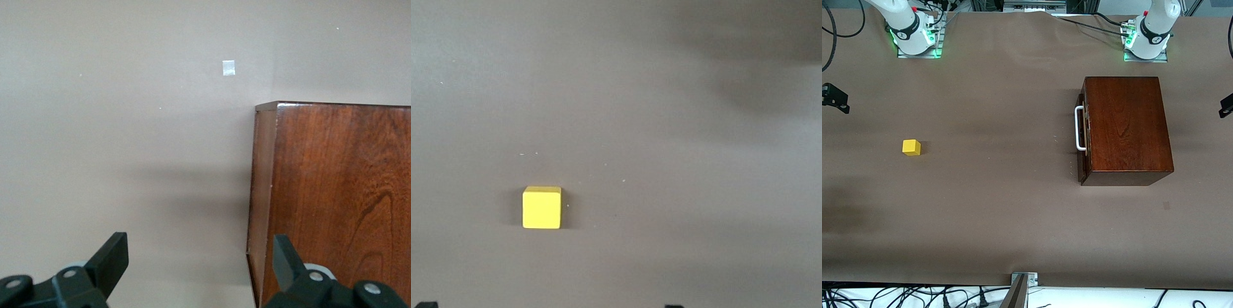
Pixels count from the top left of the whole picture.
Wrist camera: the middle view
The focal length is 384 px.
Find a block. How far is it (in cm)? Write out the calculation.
Location: (541, 207)
Endpoints: (522, 207), (561, 207)
Size in the image = 561 − 522 = 39 px
Actual size ≈ 5.2 cm
Depth = focal length × actual size ÷ size in the image = 384 × 5.2 ÷ 39 = 51.2 cm
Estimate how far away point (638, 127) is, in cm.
54.2
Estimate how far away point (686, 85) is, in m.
0.533
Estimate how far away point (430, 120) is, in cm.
54.3
